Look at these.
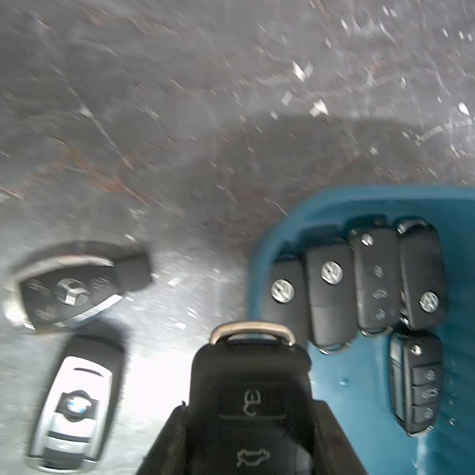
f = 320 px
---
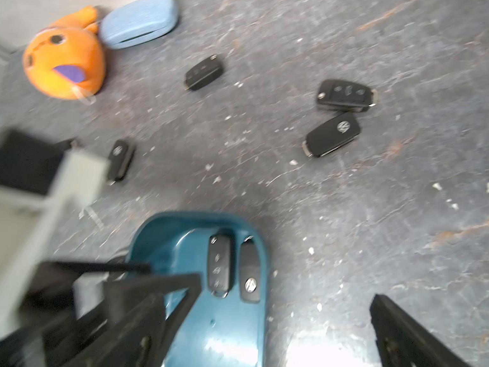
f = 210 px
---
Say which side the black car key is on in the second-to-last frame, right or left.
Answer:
right
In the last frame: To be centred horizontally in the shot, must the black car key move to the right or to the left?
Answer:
left
